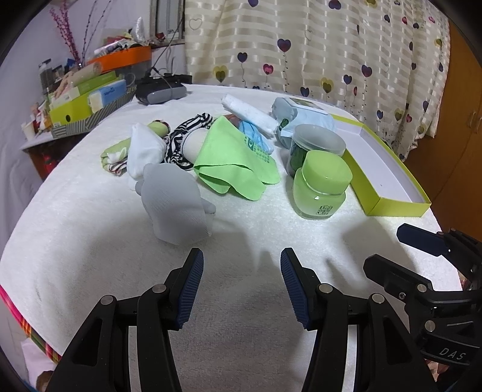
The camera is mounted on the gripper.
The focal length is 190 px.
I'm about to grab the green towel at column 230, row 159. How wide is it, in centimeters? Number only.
8.4
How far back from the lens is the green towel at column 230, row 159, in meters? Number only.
0.183
